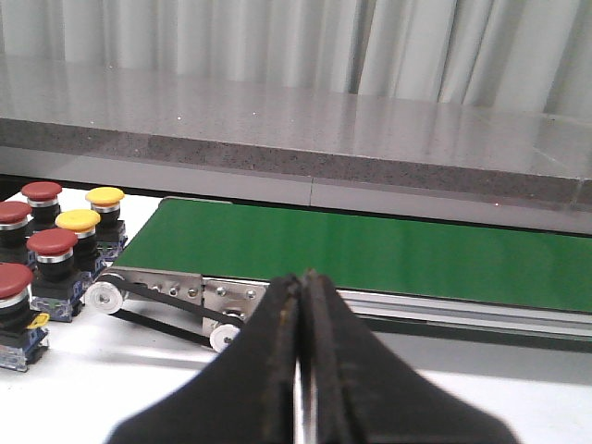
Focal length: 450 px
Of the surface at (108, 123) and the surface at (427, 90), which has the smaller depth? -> the surface at (108, 123)
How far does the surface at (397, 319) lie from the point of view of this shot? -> 37.4 centimeters
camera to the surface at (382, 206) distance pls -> 68.1 centimeters
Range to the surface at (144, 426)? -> 5.8 centimeters
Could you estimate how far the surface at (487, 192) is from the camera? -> 65.2 centimeters
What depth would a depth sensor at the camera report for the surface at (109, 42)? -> 122.6 centimeters
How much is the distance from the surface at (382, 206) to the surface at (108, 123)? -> 42.3 centimeters
